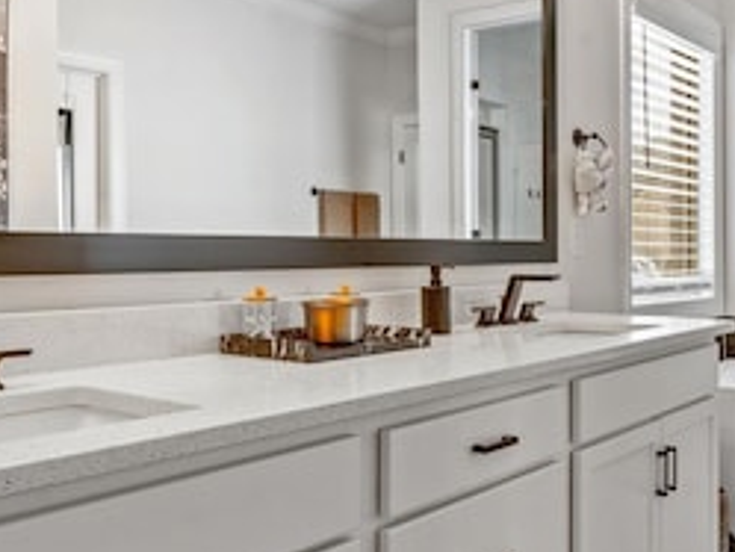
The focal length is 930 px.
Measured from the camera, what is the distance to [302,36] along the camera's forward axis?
2.13 meters

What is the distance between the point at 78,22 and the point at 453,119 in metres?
1.10

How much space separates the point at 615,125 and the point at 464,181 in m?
0.97

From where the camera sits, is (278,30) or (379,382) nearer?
(379,382)

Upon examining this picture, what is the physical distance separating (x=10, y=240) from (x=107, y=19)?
0.44 m

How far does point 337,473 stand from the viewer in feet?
4.49

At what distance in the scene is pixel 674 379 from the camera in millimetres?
2370

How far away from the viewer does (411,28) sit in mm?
2396

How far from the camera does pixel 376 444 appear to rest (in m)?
1.45

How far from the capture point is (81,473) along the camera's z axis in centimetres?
103

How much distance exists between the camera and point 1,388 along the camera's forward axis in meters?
1.49

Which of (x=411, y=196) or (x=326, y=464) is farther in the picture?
(x=411, y=196)

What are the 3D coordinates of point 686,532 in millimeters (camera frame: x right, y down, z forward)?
(869, 695, 2476)

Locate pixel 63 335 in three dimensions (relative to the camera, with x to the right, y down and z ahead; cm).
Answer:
(-51, 10, 166)

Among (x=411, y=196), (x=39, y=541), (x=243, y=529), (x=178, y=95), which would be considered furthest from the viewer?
(x=411, y=196)

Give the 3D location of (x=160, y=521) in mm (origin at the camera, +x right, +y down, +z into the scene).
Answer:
(-237, 286, 1126)

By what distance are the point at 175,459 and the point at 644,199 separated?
2758 mm

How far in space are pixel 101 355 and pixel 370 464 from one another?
574 millimetres

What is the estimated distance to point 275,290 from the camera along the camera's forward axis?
2.09 m

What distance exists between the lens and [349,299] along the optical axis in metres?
1.92

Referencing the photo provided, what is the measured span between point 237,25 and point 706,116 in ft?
8.91

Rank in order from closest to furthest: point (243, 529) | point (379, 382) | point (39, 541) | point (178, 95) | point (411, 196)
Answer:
point (39, 541), point (243, 529), point (379, 382), point (178, 95), point (411, 196)

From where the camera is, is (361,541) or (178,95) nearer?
(361,541)
